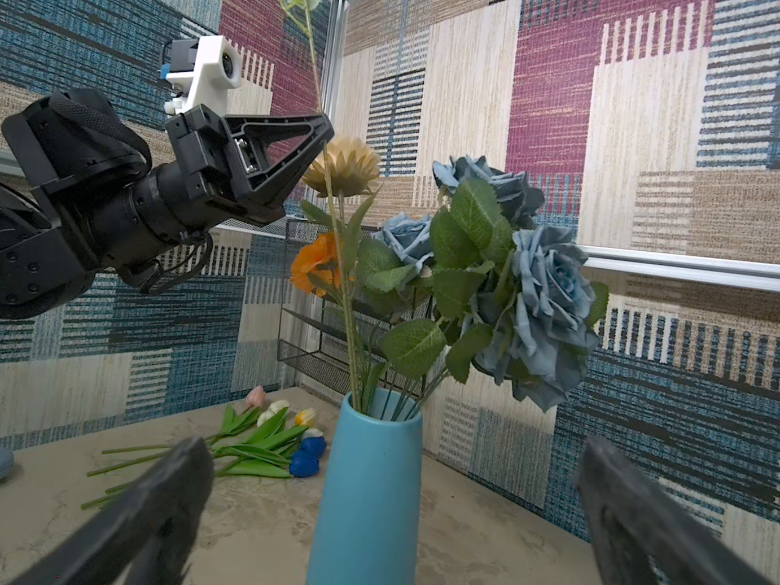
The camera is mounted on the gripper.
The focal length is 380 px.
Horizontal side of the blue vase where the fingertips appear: right
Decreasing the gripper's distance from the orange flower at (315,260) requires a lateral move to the left.
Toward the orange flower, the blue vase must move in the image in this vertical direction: up.
